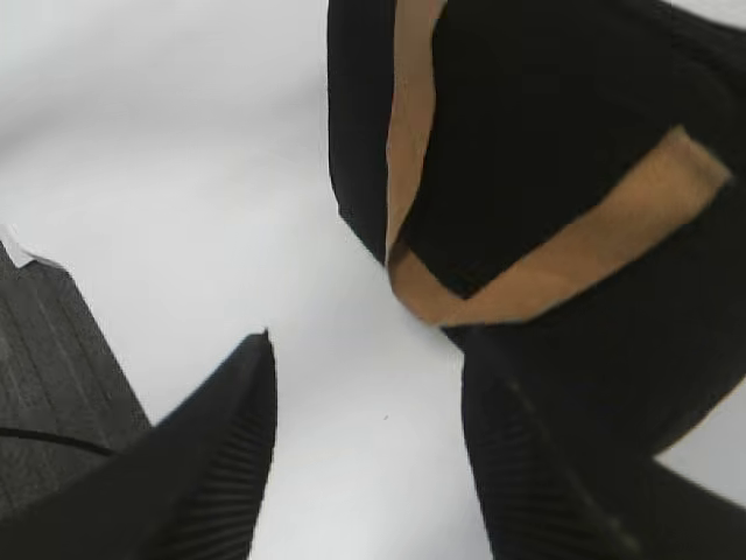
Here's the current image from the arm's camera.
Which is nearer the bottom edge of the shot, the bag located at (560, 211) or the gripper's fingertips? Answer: The gripper's fingertips are nearer the bottom of the shot than the bag located at (560, 211).
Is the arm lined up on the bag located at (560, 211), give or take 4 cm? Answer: No.
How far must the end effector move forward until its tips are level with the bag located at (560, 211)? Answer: I'd say 115 mm.
